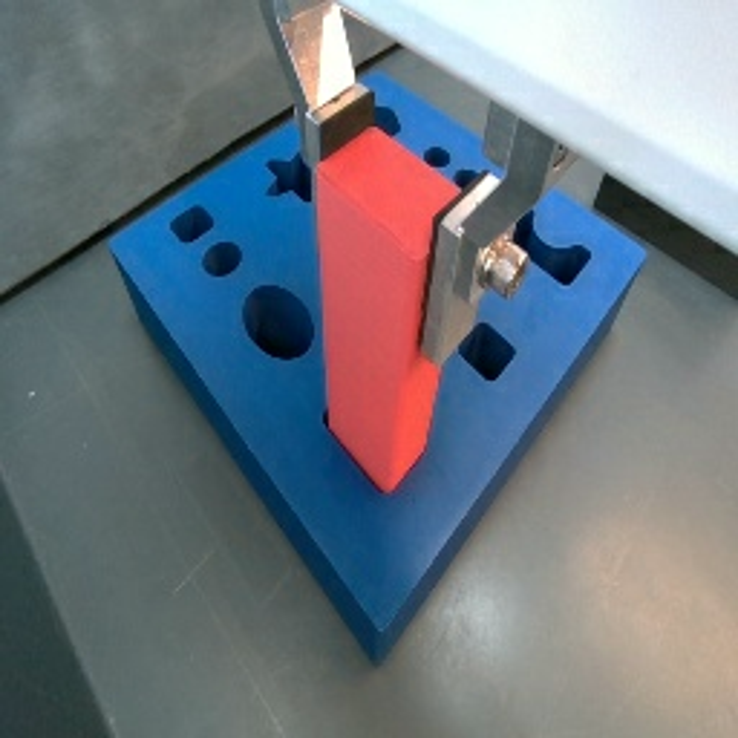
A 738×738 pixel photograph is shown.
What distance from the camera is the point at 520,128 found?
10.1 centimetres

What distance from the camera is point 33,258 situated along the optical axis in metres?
0.319

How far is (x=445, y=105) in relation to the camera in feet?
1.432

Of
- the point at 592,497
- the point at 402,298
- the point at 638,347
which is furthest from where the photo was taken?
the point at 638,347

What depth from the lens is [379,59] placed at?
48.1 cm

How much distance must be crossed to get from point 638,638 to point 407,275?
190mm

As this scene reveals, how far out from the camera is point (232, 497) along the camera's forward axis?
0.810 feet

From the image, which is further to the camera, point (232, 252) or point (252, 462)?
point (232, 252)

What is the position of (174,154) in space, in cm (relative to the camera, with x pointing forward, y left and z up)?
(36.7, 15.2, 13.4)

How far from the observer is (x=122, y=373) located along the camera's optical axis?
28.6 cm

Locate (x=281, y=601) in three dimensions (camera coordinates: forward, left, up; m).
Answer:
(0.222, 0.039, -0.085)

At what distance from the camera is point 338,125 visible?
5.31 inches

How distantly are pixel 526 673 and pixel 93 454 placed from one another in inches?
9.70

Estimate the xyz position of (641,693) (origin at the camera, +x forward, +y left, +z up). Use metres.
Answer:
(0.203, -0.128, -0.109)

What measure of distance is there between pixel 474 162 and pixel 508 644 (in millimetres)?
220

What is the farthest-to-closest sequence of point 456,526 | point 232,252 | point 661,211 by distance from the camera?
point 661,211 > point 232,252 > point 456,526

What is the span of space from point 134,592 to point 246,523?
59 mm

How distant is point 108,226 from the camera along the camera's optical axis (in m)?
0.350

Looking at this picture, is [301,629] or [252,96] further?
[252,96]

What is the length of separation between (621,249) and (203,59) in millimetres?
338

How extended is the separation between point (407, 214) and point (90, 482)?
0.222 meters

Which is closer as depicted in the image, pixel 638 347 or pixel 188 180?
pixel 638 347

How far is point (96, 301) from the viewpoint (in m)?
0.315
